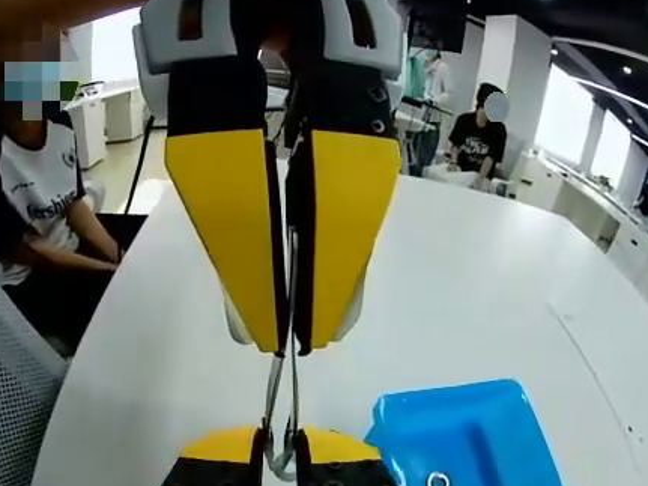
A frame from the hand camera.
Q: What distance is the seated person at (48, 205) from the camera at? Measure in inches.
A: 20.1
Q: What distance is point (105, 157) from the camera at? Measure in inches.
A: 111.9
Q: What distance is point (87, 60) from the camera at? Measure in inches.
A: 121.2
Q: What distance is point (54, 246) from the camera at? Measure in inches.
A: 21.5
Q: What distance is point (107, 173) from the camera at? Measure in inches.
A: 96.0
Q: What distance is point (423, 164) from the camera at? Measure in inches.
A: 92.0
